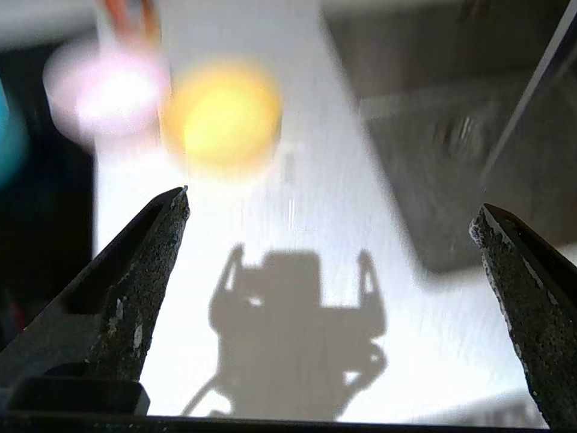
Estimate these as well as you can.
[INFO] shallower of the point at 182,71 and the point at 389,349: The point at 389,349.
[INFO] depth to the point at 111,169: 16.6 inches.
[INFO] the point at 268,380 camera range: 12.3 inches.
[INFO] distance camera to the point at 162,58: 19.8 inches.
[INFO] distance camera to the point at 81,107: 17.3 inches.
[INFO] the point at 205,107 depth estimate: 17.4 inches.
